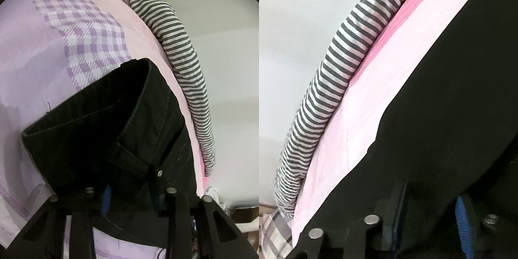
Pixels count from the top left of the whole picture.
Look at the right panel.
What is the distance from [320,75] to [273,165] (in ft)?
2.02

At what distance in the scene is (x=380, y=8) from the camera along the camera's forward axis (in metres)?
0.31

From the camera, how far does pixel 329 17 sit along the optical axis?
41.2cm

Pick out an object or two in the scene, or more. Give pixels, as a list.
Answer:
- checked cloth (275, 236)

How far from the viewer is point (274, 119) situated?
599mm

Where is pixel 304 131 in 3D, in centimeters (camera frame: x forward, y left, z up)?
(44.0, 21.4, -0.3)

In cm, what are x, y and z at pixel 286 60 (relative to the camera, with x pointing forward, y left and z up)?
(46.8, 31.0, 20.0)

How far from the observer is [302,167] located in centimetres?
51.6

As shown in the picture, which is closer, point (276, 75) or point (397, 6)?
point (397, 6)

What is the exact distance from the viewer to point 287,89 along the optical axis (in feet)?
1.75

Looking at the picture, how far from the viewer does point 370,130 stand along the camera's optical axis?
0.25 metres

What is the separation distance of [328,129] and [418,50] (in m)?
0.31

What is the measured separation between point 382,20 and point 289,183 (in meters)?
0.53

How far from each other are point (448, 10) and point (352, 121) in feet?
0.74

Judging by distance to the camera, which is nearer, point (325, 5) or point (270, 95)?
point (325, 5)

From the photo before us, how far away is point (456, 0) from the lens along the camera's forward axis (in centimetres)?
18.9

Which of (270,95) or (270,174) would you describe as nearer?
(270,95)

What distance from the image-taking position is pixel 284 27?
40.0 centimetres
